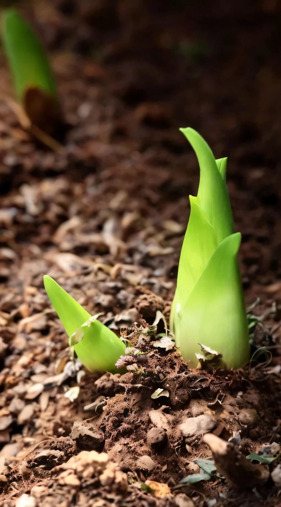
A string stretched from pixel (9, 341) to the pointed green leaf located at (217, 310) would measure 10.6 cm.
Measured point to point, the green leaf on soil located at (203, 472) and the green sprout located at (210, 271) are 6.5 cm apart.
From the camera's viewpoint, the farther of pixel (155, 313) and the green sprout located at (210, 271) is pixel (155, 313).
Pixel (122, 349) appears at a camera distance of 18.4 cm.
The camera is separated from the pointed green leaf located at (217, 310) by 17.1 cm.
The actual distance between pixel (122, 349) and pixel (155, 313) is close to 2.4 cm.
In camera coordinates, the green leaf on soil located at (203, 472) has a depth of 16.2 cm.
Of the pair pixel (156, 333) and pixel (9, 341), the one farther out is pixel (9, 341).
